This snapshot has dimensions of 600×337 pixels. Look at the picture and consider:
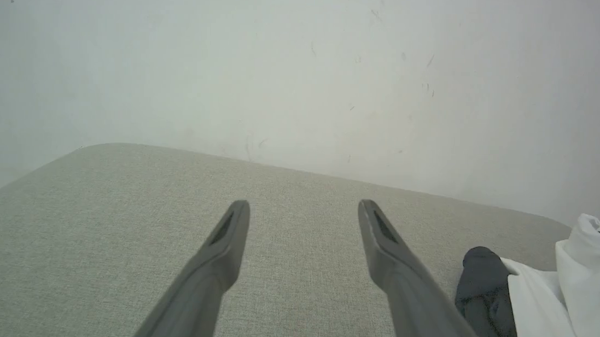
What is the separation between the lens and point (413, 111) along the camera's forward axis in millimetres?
639

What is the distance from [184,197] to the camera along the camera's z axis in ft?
1.204

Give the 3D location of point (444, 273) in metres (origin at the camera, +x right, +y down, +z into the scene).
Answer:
(0.172, 0.126, 0.310)

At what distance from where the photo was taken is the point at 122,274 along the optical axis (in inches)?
9.73

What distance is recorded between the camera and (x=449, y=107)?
0.632 metres

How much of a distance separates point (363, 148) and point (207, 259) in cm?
63.9

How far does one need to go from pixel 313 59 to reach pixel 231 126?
0.833ft

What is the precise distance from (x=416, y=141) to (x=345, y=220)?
0.402 m

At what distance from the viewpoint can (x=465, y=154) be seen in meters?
0.682

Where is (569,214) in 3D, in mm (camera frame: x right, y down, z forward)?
(826, 143, 757)

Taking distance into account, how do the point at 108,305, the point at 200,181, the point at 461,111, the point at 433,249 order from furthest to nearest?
the point at 461,111, the point at 200,181, the point at 433,249, the point at 108,305

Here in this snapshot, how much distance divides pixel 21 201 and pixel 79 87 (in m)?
0.432

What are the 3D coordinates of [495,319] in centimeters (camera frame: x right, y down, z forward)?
(18.1, 14.1, 23.4)

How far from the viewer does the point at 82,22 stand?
0.580m

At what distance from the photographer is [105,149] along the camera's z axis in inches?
19.44

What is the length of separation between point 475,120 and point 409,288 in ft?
2.366

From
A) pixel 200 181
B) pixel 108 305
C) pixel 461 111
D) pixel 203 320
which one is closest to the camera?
pixel 203 320

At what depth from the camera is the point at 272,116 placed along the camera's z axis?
65.5 cm

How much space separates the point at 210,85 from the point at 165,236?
42.8cm

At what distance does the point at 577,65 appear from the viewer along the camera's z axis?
0.578 metres

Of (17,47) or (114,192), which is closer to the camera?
(114,192)

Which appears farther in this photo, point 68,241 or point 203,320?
point 68,241
